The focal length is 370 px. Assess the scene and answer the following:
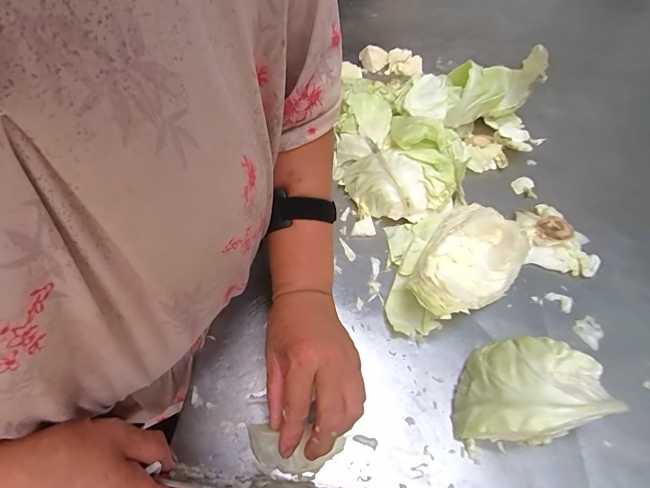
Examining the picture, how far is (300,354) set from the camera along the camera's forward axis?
0.286m

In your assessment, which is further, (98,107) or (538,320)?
(538,320)

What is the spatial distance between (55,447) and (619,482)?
0.450 m

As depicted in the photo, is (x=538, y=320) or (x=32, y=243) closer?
(x=32, y=243)

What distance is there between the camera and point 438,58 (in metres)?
0.683

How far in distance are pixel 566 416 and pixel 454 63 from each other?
591 mm

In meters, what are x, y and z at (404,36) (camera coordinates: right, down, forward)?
(0.158, -0.420, 0.763)

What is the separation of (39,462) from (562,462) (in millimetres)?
412

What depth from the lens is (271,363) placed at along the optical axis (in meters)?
0.320

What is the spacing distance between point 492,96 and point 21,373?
0.596 m

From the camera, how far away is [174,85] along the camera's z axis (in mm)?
151

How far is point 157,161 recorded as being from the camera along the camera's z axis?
0.156 m

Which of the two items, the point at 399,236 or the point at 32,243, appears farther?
the point at 399,236

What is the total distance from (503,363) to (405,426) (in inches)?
4.23

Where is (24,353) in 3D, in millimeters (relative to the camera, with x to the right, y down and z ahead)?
(-132, 48, 151)

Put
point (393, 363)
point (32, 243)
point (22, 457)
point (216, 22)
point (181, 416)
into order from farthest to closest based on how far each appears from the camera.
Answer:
point (393, 363) > point (181, 416) > point (22, 457) > point (216, 22) > point (32, 243)

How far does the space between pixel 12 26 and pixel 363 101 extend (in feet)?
1.530

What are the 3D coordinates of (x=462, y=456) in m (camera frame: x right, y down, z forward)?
(0.123, 0.193, 0.347)

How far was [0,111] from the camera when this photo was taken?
10.7 centimetres

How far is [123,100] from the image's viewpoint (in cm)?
13.5

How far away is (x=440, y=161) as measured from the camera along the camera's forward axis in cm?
48.0

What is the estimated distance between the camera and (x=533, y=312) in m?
0.440

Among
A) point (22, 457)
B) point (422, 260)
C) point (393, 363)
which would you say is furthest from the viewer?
point (422, 260)
